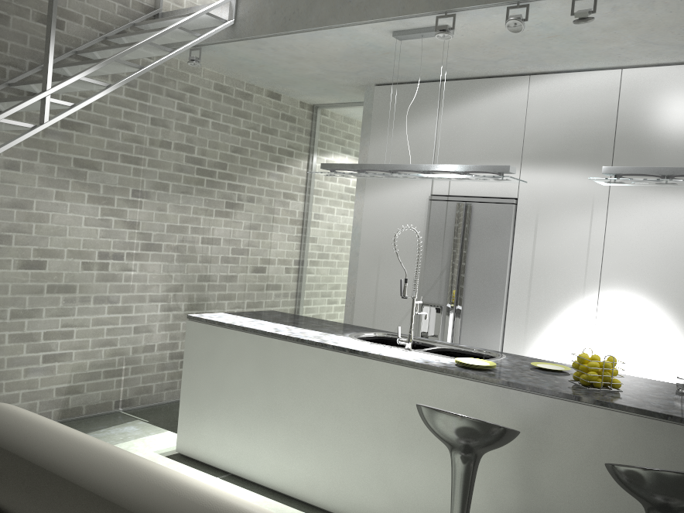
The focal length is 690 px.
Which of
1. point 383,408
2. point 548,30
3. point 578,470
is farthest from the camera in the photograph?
point 548,30

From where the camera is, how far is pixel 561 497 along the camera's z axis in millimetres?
3206

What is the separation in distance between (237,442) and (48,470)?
1836 millimetres

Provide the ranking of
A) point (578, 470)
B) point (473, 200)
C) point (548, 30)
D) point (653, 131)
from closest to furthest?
point (578, 470) → point (548, 30) → point (653, 131) → point (473, 200)

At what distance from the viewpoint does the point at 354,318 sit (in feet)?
20.3

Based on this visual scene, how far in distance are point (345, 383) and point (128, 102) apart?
303 centimetres

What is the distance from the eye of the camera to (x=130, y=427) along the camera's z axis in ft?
17.2

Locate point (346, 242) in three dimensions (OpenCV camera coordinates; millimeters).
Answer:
(43, -144, 7068)

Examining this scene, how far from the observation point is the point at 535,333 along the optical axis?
206 inches

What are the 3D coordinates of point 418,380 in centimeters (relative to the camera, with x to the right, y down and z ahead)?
(41, 66, 365)

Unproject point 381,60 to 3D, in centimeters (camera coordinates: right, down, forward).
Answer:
(31, -152, 534)

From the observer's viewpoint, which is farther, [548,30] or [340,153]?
[340,153]

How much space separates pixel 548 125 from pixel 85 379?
409cm

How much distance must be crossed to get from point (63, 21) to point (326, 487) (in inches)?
147

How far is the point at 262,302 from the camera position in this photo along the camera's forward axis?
699cm

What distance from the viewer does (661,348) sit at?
15.5ft

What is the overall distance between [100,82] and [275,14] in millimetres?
1350

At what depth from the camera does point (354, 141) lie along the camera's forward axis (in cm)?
705

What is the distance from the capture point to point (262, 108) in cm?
674

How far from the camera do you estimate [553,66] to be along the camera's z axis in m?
5.11

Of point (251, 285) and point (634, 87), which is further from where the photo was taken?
point (251, 285)

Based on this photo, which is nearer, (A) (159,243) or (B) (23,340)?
(B) (23,340)

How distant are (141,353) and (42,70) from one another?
7.85 feet
